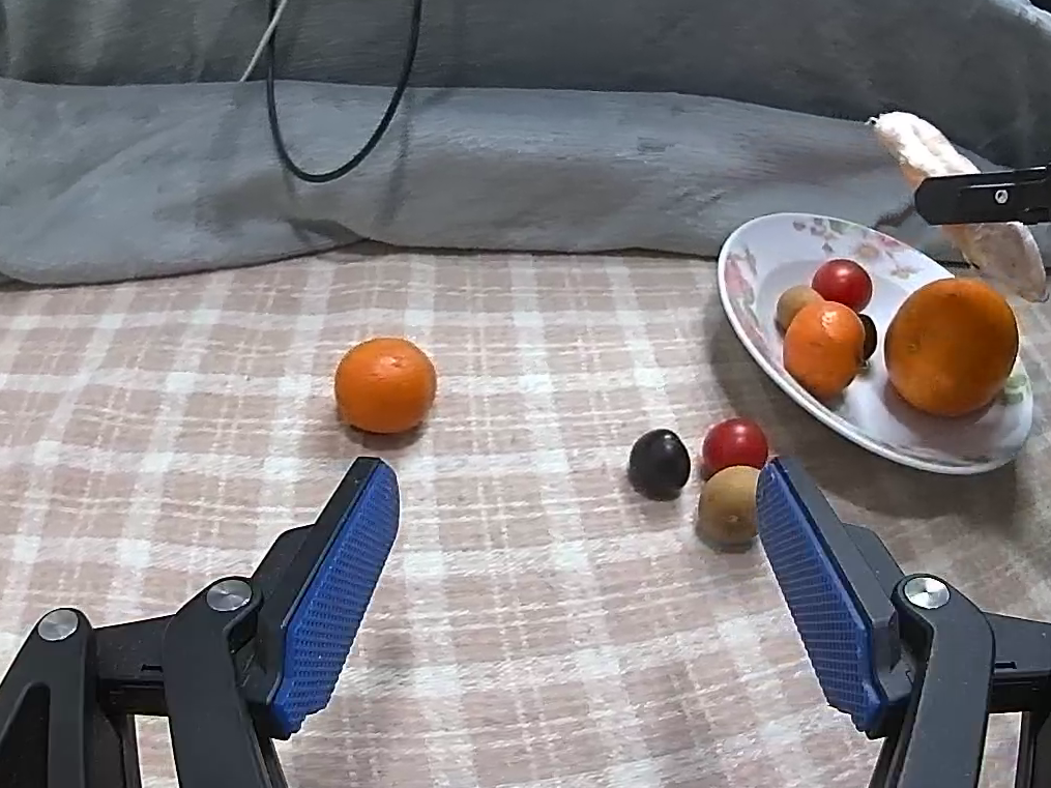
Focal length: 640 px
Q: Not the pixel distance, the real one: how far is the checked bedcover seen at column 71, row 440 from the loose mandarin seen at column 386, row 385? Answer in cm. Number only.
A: 13.0
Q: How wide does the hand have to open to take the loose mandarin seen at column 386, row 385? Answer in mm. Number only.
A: 36
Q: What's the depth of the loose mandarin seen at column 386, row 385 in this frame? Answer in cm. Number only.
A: 20.6
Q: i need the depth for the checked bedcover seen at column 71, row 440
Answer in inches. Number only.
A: 7.0
